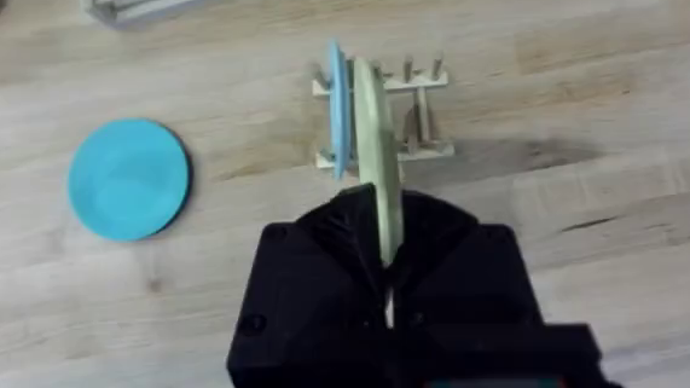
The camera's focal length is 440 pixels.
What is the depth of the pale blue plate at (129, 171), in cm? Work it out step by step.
True span ~ 11.5 cm
Edge pixels: (101, 234), (156, 124)
Span in pixels = sqrt((156 - 101)**2 + (234 - 124)**2) = 123 px
Distance = focal length * true span / span in pixels = 440 * 11.5 / 123 = 41.1 cm
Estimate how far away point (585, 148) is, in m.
0.413
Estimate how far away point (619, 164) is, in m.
0.410
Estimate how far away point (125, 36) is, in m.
0.439
